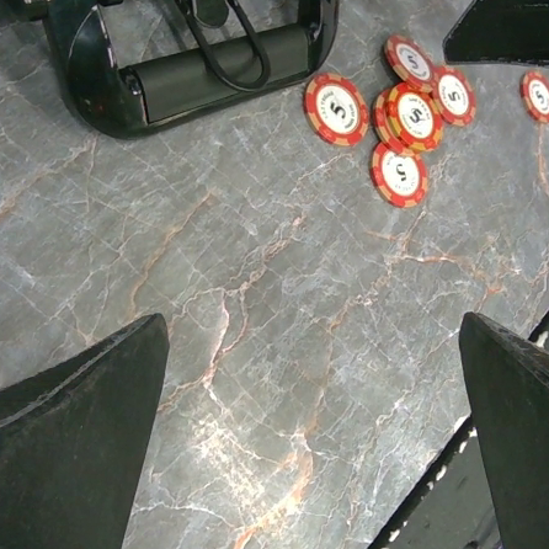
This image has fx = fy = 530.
[request] Measured only along the gripper's pointing direction, how far away from the fingertips is the top chip near x=410, y=63 (cm)? Roughly is fine. Just the number.
[reply] 21
[request] Does the ray from the fingers go within 4 cm of the top chip near x=410, y=63?
[reply] No
[request] Which way should I jog the tool to line it up with the red-and-white chip near x=335, y=105, left or right?
[reply] right
[request] The red-and-white chip near x=335, y=105: still ahead of the fingertips after they advance 20 cm in the direction they face?
[reply] No
